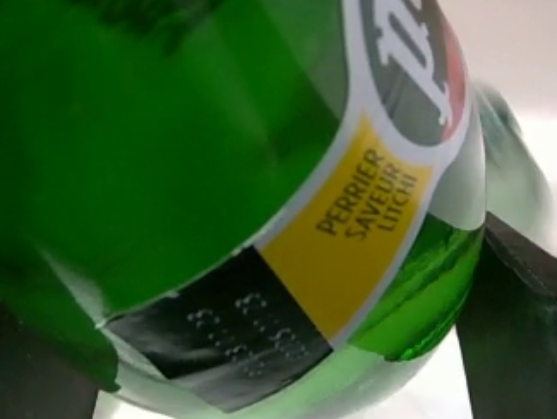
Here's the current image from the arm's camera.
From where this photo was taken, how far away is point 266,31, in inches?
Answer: Around 2.3 in.
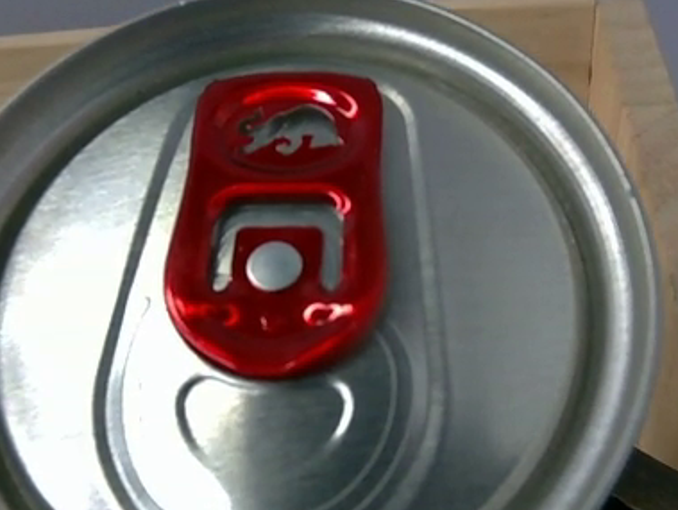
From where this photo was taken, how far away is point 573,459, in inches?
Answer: Around 2.6 in.
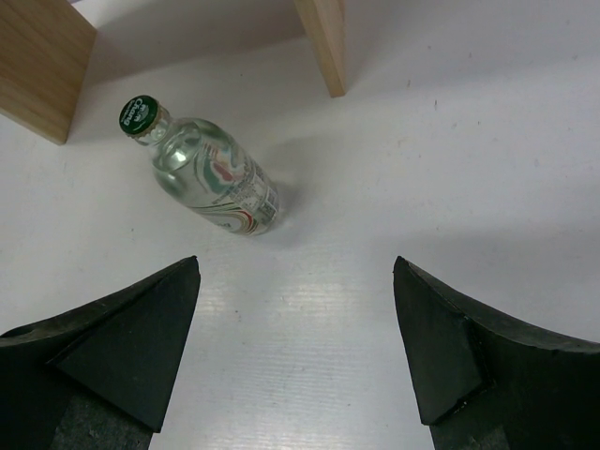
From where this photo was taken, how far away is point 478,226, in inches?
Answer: Around 11.8 in.
